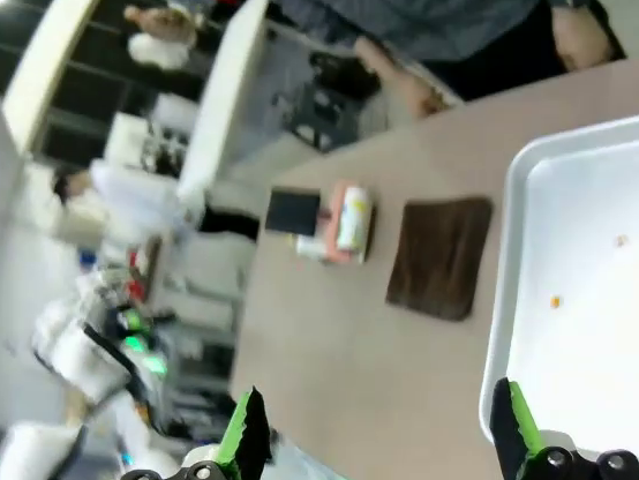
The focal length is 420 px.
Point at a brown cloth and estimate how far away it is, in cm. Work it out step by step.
Pixel: (433, 282)
Endpoints: (426, 313), (450, 201)
Apparent span = sqrt((450 - 426)^2 + (313 - 201)^2) = 115 px
Physical span: about 15.9 cm
Distance from the camera = focal length * physical span / apparent span = 420 * 15.9 / 115 = 58.1 cm
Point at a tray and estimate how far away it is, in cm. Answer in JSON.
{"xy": [581, 328], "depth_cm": 36.6}
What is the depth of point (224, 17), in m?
4.142
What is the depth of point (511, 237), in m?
0.448
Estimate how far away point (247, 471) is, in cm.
10.2
